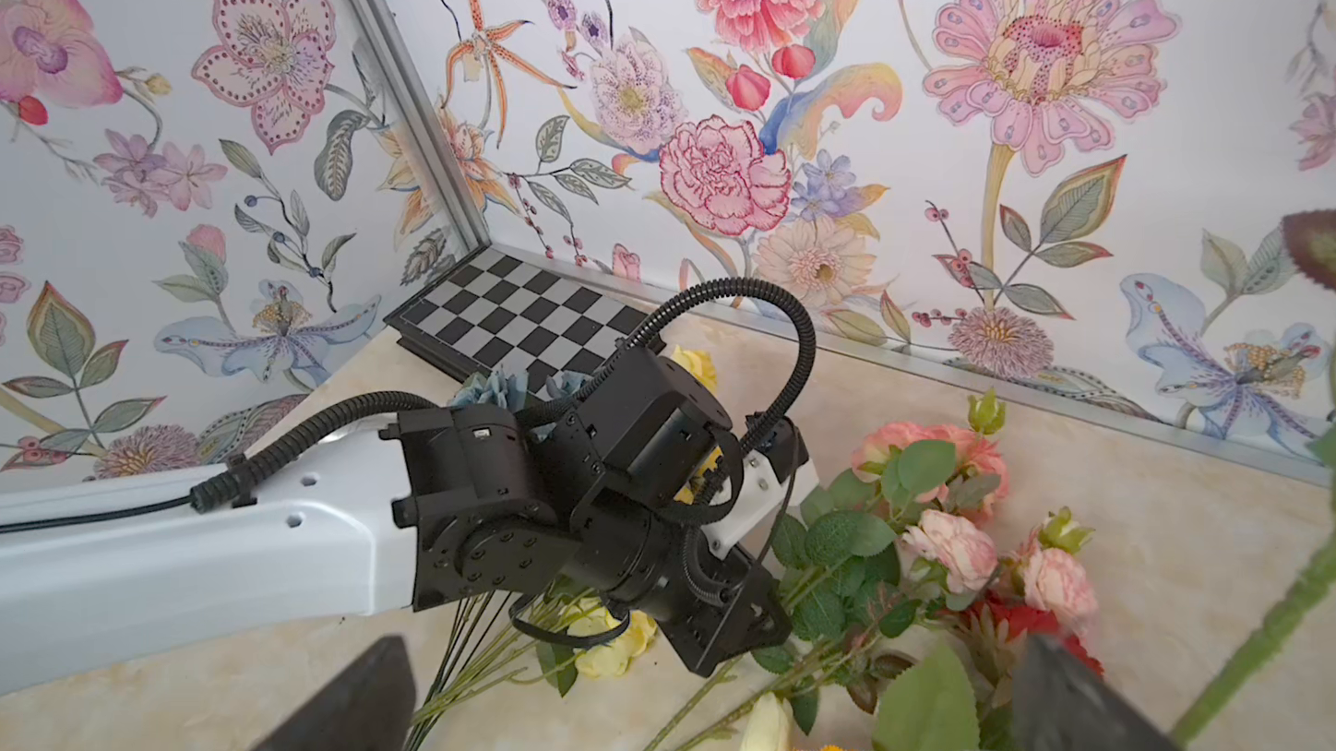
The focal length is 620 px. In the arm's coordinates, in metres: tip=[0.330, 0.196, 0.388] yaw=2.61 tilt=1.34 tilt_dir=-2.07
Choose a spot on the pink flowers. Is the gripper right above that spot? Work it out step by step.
Pink flowers: pixel (948, 545)
Going straight down, the gripper lands: below the image
Offset right in the image ≈ 0.111 m
Offset up in the image ≈ 0.187 m
Image right, in the arm's axes = (cos(yaw), sin(yaw)) = (cos(2.61), sin(2.61)) = (-0.862, 0.507)
Image up, in the arm's axes = (-sin(yaw), cos(yaw)) = (-0.507, -0.862)
Move = offset right × image right + offset up × image up = 0.111 × (-0.862, 0.507) + 0.187 × (-0.507, -0.862) = (-0.190, -0.105) m
Goal = tip + move = (0.330, 0.196) + (-0.190, -0.105) = (0.140, 0.091) m
Length of the move = √((-0.190)² + (-0.105)²) = 0.217 m
Lined up (within 0.02 m)? 0.217 ≥ 0.02, so no
